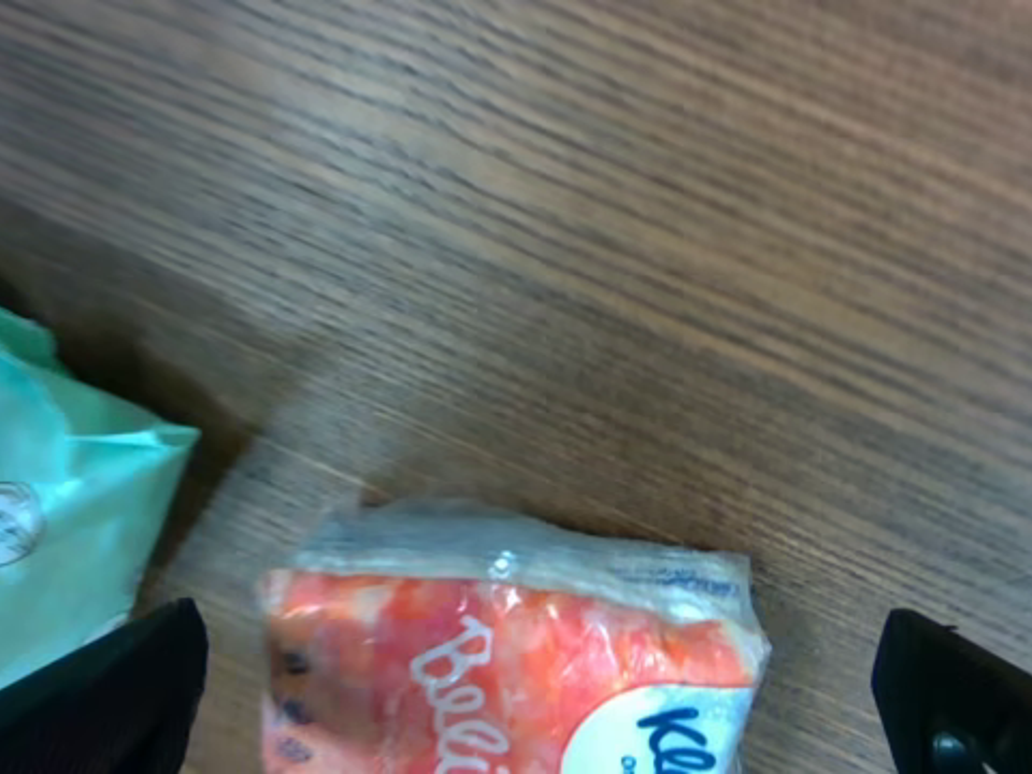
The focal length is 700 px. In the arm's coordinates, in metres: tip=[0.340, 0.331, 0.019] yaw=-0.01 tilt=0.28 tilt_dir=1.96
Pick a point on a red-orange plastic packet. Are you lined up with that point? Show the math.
Red-orange plastic packet: at (499, 646)
Spot straight below the gripper: (540, 631)
Error right in the image ≈ -0.005 m
Error up in the image ≈ -0.003 m
Image right, in the arm's axes = (cos(yaw), sin(yaw)) = (cos(-0.01), sin(-0.01)) = (1.000, -0.010)
Image up, in the arm's axes = (-sin(yaw), cos(yaw)) = (0.010, 1.000)
Move = error right × image right + error up × image up = -0.005 × (1.000, -0.010) + (-0.003) × (0.010, 1.000) = (-0.005, -0.003) m
Target = tip + move = (0.340, 0.331) + (-0.005, -0.003) = (0.335, 0.328) m
Distance to move = √((-0.005)² + (-0.003)²) = 0.006 m
Lined up (within 0.02 m)? 0.006 < 0.02, so yes
